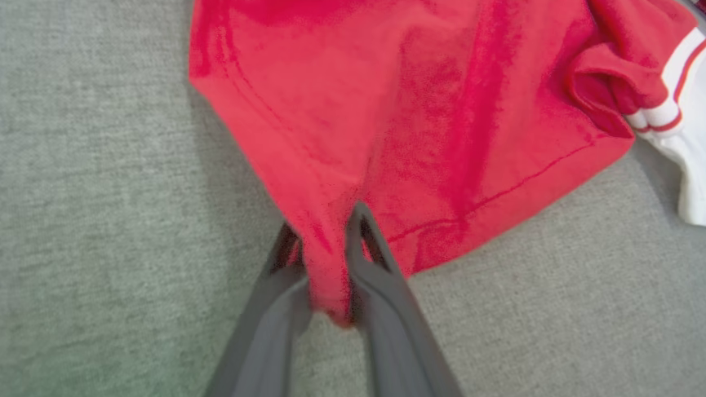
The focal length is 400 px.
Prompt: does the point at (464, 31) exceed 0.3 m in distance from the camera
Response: no

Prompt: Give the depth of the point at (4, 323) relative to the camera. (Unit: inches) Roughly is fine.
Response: Roughly 3 in.

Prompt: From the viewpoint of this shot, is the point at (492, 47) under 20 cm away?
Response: yes

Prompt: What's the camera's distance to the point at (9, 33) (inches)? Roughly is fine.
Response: Roughly 4 in.

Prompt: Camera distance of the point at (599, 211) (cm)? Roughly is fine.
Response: Approximately 18 cm.

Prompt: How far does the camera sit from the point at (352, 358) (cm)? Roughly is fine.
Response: 11 cm or so.

